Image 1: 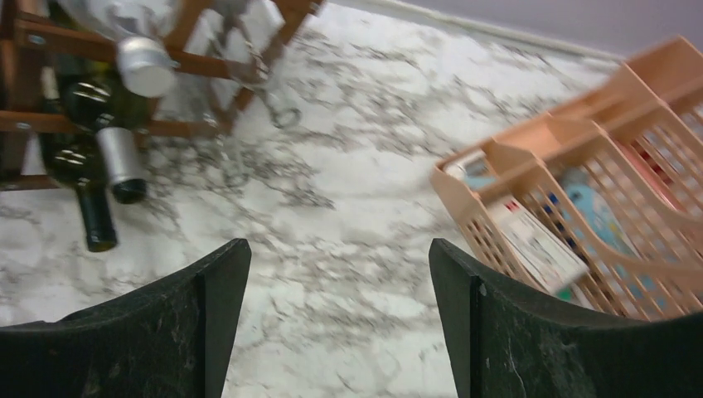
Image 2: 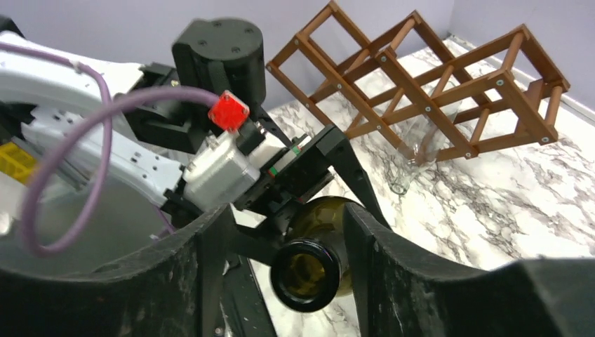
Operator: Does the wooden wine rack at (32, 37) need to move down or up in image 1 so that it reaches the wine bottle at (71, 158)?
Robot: down
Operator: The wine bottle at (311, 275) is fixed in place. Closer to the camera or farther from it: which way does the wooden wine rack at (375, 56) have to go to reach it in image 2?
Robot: closer
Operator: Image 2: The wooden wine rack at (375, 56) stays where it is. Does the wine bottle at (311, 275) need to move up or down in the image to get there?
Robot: up
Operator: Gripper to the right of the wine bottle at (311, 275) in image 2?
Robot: no
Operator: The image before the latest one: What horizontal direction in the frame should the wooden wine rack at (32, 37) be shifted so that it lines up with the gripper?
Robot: right
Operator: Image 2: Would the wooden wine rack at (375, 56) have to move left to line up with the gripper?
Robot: yes
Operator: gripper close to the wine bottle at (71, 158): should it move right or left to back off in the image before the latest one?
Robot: right
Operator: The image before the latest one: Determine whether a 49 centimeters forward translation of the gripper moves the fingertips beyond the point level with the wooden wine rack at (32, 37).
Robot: yes
